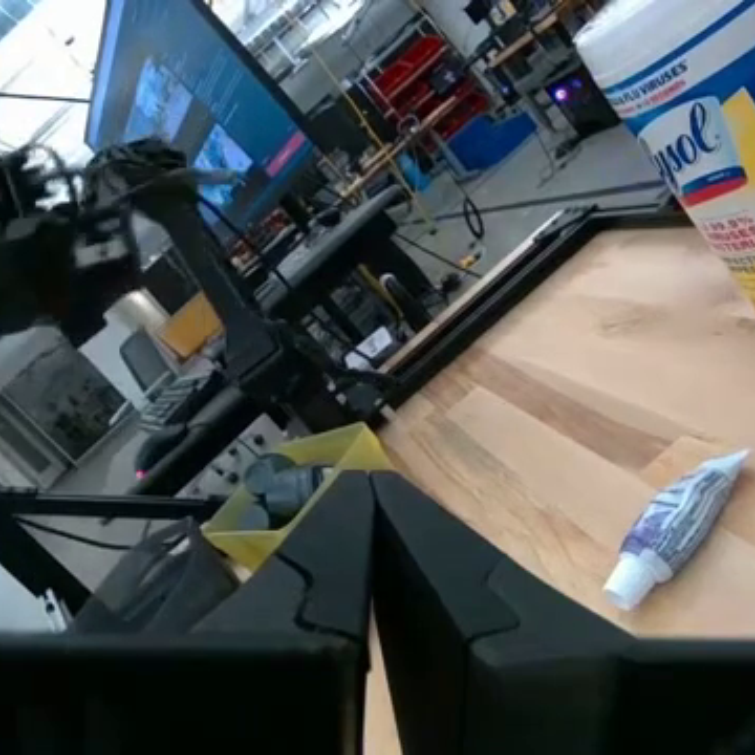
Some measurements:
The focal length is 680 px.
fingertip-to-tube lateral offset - Right: 16.6 centimetres.
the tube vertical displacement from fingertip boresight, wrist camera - Down: 12.2 centimetres.
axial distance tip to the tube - 18.3 centimetres.
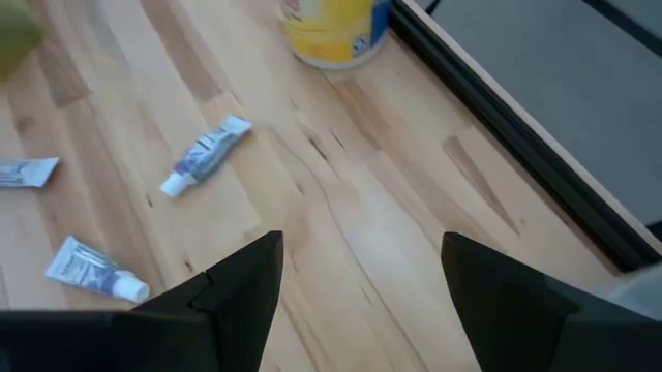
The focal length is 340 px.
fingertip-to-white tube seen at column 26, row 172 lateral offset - Left: 30.3 centimetres.
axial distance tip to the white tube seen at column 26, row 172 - 20.7 centimetres.
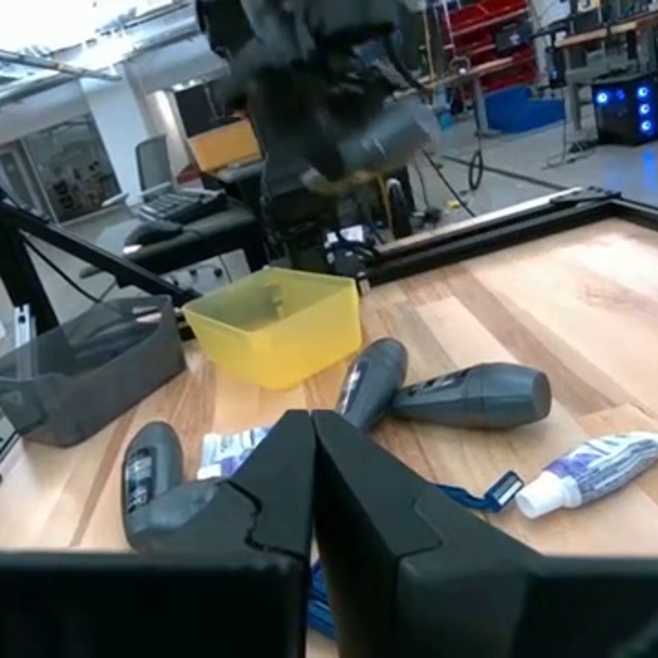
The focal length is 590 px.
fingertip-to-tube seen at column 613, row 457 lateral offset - Right: 18.6 centimetres.
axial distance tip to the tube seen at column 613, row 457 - 18.2 centimetres.
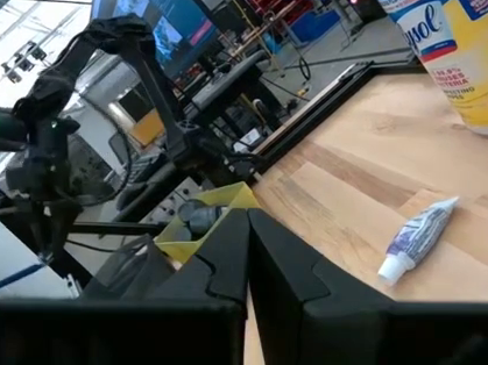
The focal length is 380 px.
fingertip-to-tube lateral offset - Right: 16.6 centimetres.
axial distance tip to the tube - 18.3 centimetres.
